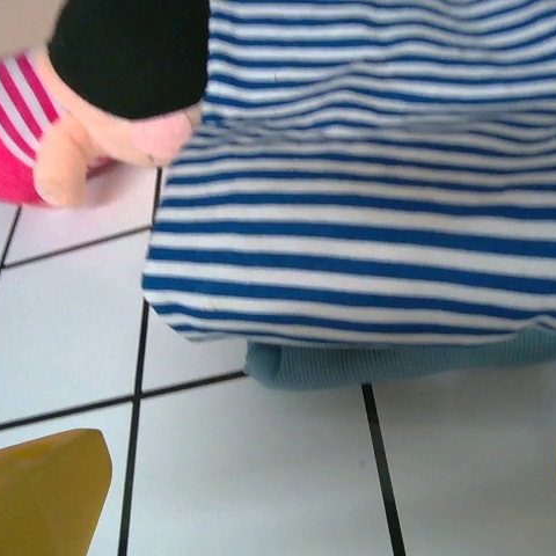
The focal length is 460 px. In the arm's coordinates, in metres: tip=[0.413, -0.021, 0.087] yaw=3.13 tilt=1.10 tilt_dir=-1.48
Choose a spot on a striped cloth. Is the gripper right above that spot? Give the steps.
Striped cloth: pixel (345, 213)
Spot straight below the gripper: (380, 513)
Offset right in the picture ≈ 0.005 m (measured parallel to the ground, though from here the point appears left of the landing spot)
Offset up in the picture ≈ 0.071 m
Picture right, in the arm's axes = (cos(yaw), sin(yaw)) = (cos(3.13), sin(3.13)) = (-1.000, 0.012)
Picture up, in the arm's axes = (-sin(yaw), cos(yaw)) = (-0.012, -1.000)
Move = offset right * picture right + offset up * picture up = 0.005 * (-1.000, 0.012) + 0.071 * (-0.012, -1.000) = (-0.006, -0.071) m
Target = tip + move = (0.413, -0.021) + (-0.006, -0.071) = (0.407, -0.092) m
Length of the move = sqrt((-0.006)^2 + (-0.071)^2) = 0.071 m
Lined up (within 0.02 m)? 0.071 >= 0.02, so no
